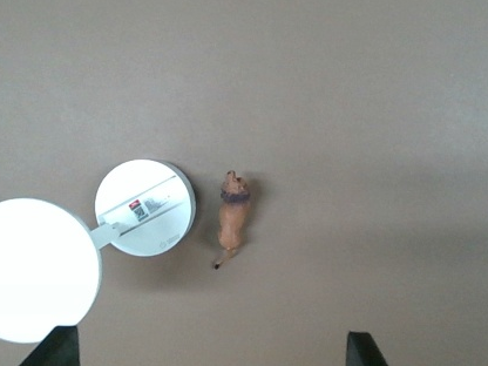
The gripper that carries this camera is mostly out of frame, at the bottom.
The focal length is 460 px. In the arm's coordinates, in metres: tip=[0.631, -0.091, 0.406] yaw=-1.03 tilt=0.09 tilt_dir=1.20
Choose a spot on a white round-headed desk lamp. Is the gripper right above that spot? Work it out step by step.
White round-headed desk lamp: at (25, 257)
Going straight down, the gripper lands at: (252, 228)
Error right in the image ~ -0.175 m
Error up in the image ~ 0.005 m (measured parallel to the ground, though from here the point appears below the landing spot)
Image right, in the arm's axes = (cos(yaw), sin(yaw)) = (cos(-1.03), sin(-1.03)) = (0.515, -0.857)
Image up, in the arm's axes = (-sin(yaw), cos(yaw)) = (0.857, 0.515)
Move = error right * image right + error up * image up = -0.175 * (0.515, -0.857) + 0.005 * (0.857, 0.515) = (-0.086, 0.153) m
New position = tip + move = (0.631, -0.091) + (-0.086, 0.153) = (0.545, 0.062) m
Distance to move = sqrt((-0.086)**2 + 0.153**2) = 0.176 m
Lined up (within 0.02 m)? 0.176 >= 0.02, so no
